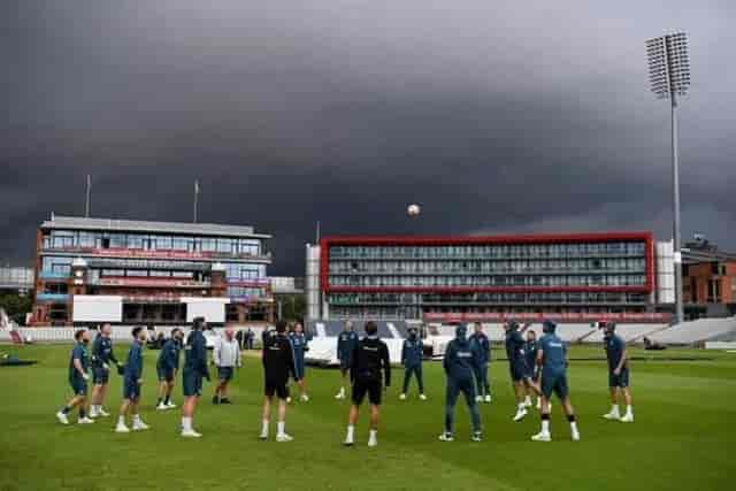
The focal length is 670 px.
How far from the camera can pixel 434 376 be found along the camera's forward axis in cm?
3073

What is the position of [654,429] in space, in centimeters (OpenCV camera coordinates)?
(631, 405, 1482)

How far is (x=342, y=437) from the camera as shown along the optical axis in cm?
1362

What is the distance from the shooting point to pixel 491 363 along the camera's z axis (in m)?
42.0

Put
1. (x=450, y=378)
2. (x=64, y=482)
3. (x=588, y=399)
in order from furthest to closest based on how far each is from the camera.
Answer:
(x=588, y=399)
(x=450, y=378)
(x=64, y=482)

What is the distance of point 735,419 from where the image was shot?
1636 centimetres

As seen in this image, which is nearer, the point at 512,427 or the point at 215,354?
the point at 512,427

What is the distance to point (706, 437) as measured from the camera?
1365cm

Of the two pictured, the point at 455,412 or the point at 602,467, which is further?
the point at 455,412

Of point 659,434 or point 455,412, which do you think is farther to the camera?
point 455,412

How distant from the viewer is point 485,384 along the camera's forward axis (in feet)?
66.3

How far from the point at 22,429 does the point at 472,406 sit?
31.6 feet

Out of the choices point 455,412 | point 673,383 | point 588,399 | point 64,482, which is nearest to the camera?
point 64,482

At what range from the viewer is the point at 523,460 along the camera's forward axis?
37.0 feet

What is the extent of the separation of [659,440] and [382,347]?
5846mm

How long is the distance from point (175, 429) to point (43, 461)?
3.81m

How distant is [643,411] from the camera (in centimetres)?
1803

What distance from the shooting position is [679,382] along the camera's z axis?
27422 millimetres

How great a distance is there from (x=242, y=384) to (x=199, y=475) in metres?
16.4

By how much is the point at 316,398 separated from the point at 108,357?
7.19m

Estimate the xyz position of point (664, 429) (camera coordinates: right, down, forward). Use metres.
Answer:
(6.51, 4.05, 14.80)

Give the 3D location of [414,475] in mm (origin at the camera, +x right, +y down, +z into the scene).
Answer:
(697, 3442, 10078)

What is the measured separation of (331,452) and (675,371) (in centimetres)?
2736
